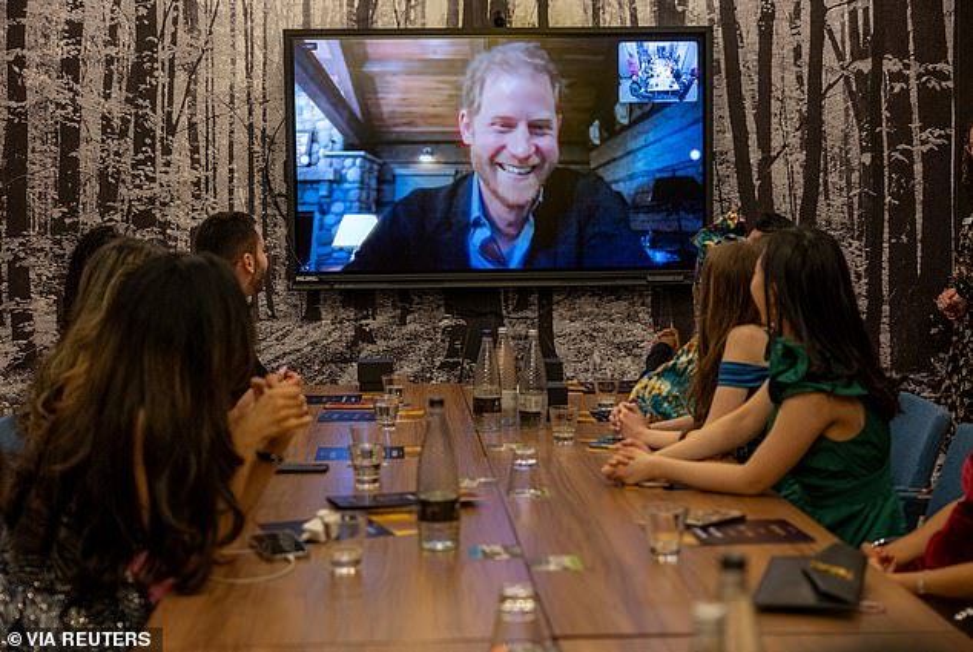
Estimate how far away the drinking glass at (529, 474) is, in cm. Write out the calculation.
Edge pixels: (526, 445), (526, 497)
Actual size across the view ≈ 11.6 cm
Size in the image = 497 − 445 = 52 px
Focal length ≈ 1260 px
Depth = focal length × actual size / size in the image = 1260 × 11.6 / 52 = 281.1 cm
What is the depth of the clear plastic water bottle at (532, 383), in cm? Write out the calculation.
Edge pixels: (533, 329), (532, 426)
Actual size across the view ≈ 29.3 cm
Size in the image = √((533 − 532)² + (426 − 329)²) = 97 px
Depth = focal length × actual size / size in the image = 1260 × 29.3 / 97 = 380.6 cm
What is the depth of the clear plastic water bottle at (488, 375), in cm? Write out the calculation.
Edge pixels: (486, 332), (486, 430)
Actual size across the view ≈ 30.5 cm
Size in the image = 430 − 332 = 98 px
Depth = focal length × actual size / size in the image = 1260 × 30.5 / 98 = 392.1 cm
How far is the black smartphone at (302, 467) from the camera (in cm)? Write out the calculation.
Edge pixels: (277, 468), (329, 468)
Actual size across the view ≈ 12.6 cm
Size in the image = 329 − 277 = 52 px
Depth = focal length × actual size / size in the image = 1260 × 12.6 / 52 = 305.3 cm
